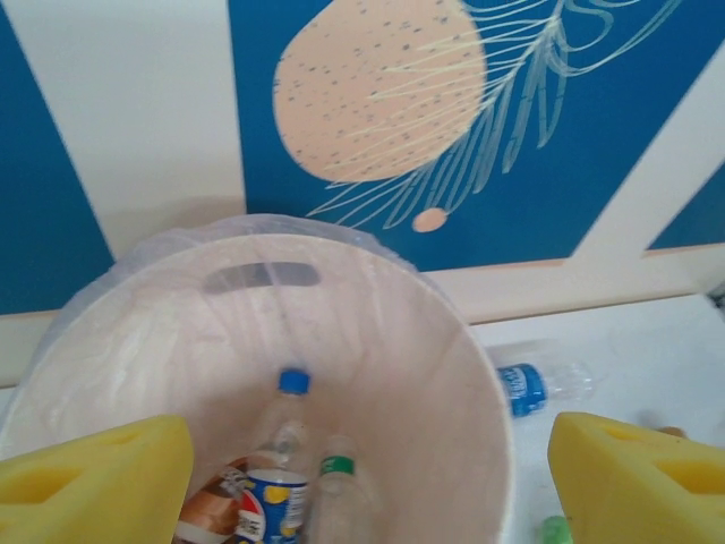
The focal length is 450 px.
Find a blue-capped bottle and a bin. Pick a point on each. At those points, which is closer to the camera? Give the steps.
Blue-capped bottle: at (290, 422), depth ~ 45.6 cm
Bin: at (419, 340), depth ~ 31.5 cm
Depths: 31.5 < 45.6
Answer: bin
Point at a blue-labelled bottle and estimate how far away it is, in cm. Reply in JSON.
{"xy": [532, 385], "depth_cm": 53.6}
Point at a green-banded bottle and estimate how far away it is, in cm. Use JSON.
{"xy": [337, 485], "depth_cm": 47.0}
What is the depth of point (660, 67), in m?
0.392
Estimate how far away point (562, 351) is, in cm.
65.2
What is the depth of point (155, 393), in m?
0.350
